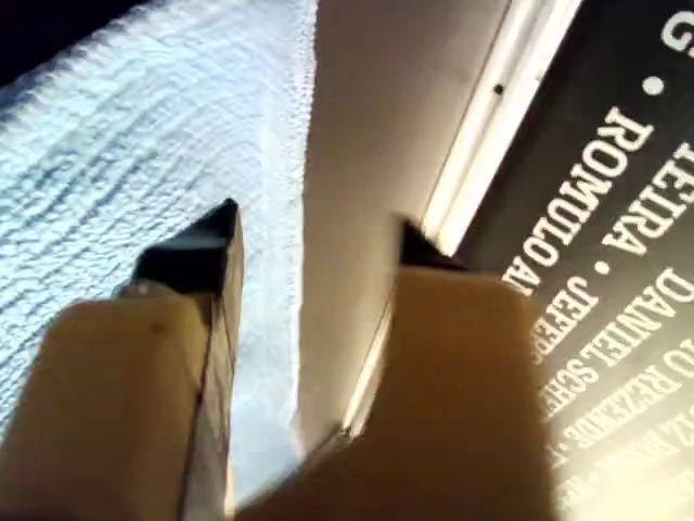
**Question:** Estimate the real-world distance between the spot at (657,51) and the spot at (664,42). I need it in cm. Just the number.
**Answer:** 0.5

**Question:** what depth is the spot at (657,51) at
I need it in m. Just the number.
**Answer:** 0.309

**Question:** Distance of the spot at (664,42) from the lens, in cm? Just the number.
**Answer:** 30.5

